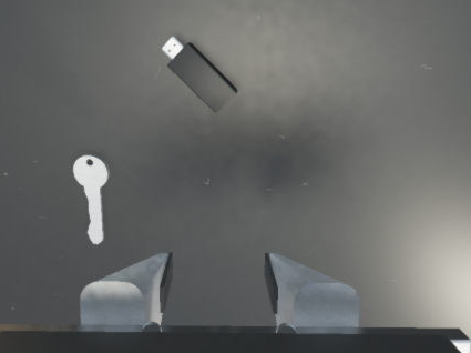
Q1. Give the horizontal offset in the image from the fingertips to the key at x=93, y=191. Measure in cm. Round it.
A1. left: 7 cm

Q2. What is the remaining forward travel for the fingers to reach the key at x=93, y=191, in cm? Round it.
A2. 5 cm

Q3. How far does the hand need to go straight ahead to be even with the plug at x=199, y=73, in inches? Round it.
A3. 1 in

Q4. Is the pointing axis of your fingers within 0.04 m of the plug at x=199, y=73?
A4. no

